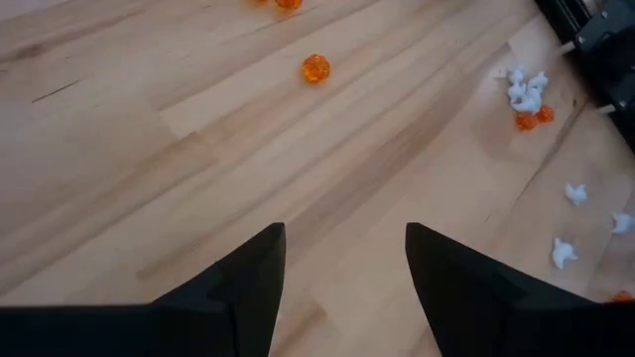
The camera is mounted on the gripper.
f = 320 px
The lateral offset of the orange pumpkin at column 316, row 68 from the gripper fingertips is 0.6 in left.
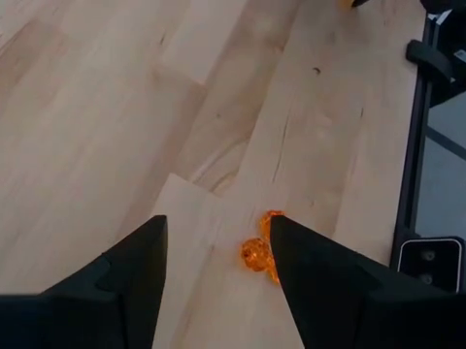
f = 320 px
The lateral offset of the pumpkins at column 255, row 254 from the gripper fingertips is 1.3 in right.
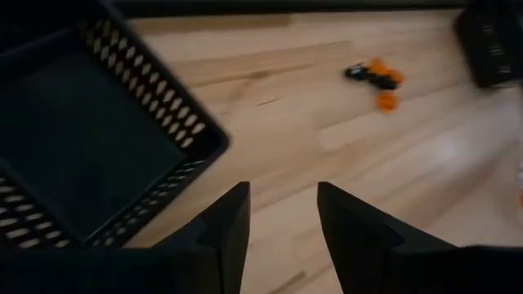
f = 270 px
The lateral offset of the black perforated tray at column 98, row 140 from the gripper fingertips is 4.7 in left.
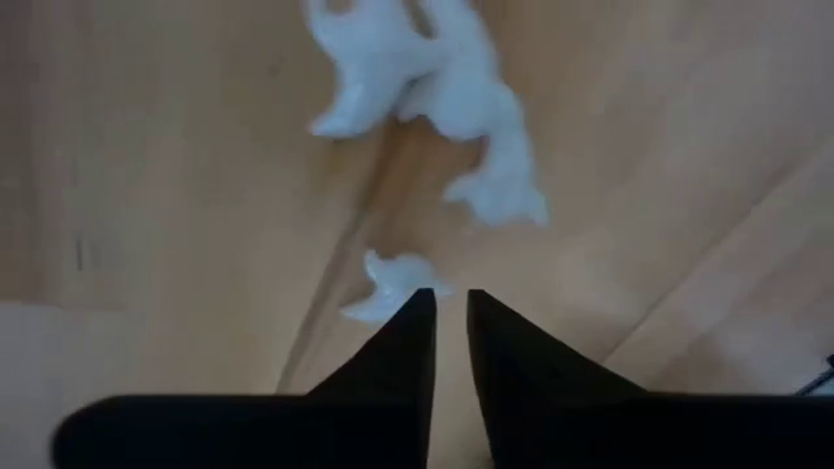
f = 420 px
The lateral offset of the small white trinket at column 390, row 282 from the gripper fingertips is 0.7 in left.
